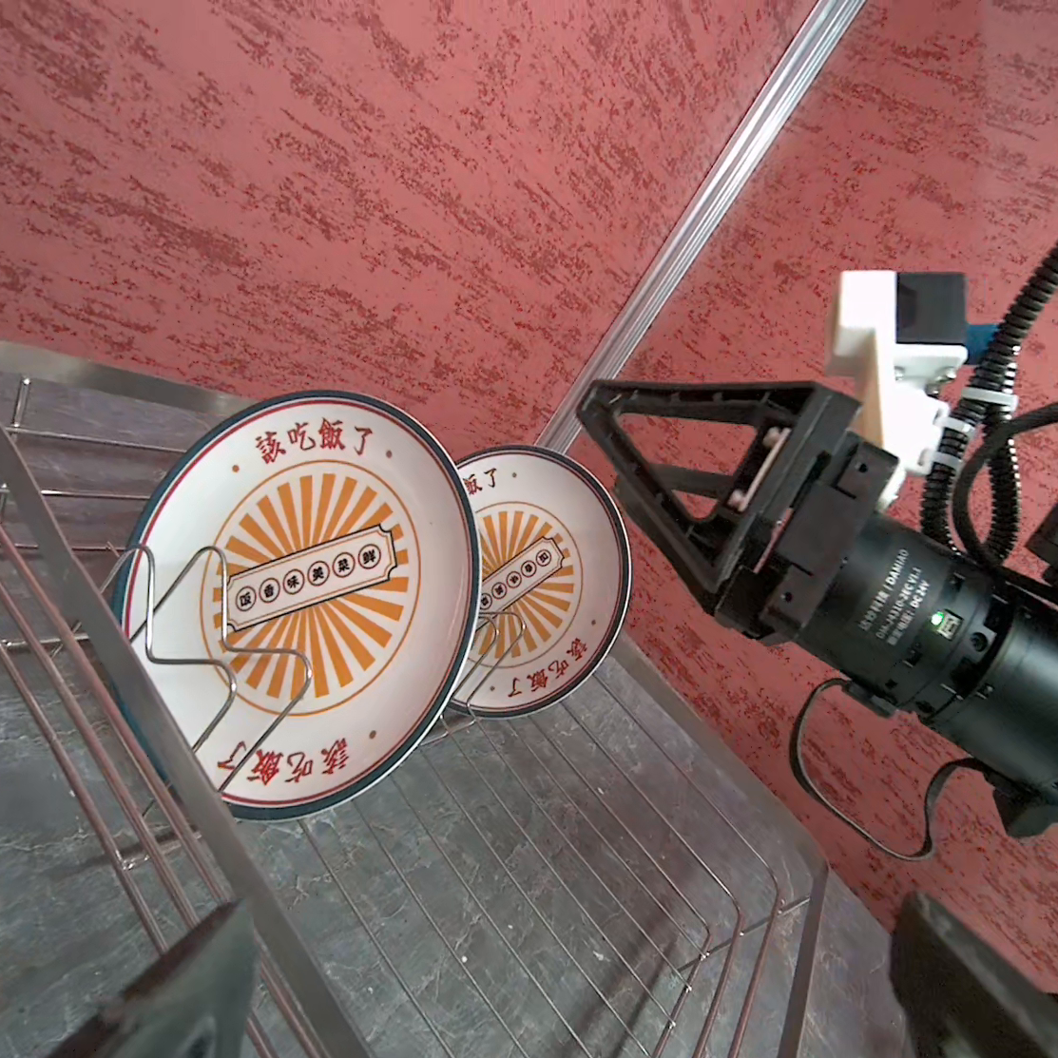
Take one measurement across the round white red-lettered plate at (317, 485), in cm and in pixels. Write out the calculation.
Physical span ≈ 17.2 cm
Edges: (216, 429), (408, 750)
Apparent span = √((408 - 216)² + (750 - 429)²) = 374 px
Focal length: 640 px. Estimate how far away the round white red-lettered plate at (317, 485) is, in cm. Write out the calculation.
Depth = focal length · physical span / apparent span = 640 · 17.2 / 374 = 29.4 cm
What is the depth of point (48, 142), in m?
0.417
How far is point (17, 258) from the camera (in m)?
0.444
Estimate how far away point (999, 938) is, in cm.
65.0
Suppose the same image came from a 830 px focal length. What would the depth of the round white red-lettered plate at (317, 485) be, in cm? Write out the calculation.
Depth = focal length · physical span / apparent span = 830 · 17.2 / 374 = 38.2 cm
